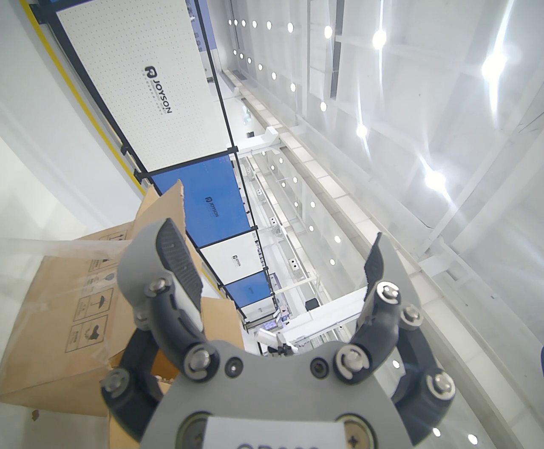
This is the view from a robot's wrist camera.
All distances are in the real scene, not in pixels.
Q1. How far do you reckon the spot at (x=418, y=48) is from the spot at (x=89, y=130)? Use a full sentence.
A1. The segment joining the spot at (x=418, y=48) and the spot at (x=89, y=130) has a length of 4.80 m.

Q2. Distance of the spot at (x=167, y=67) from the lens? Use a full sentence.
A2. In this image, the depth of the spot at (x=167, y=67) is roughly 1.75 m.

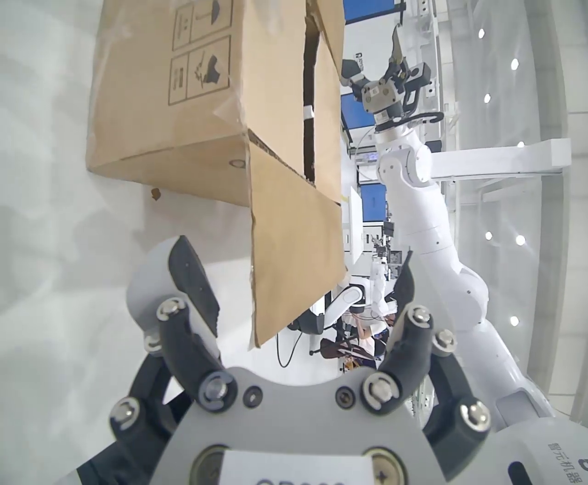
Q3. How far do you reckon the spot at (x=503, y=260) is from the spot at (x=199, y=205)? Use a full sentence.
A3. The segment joining the spot at (x=503, y=260) and the spot at (x=199, y=205) has a length of 6.65 m.

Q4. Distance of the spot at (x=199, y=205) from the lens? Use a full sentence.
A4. In this image, the depth of the spot at (x=199, y=205) is roughly 0.30 m.

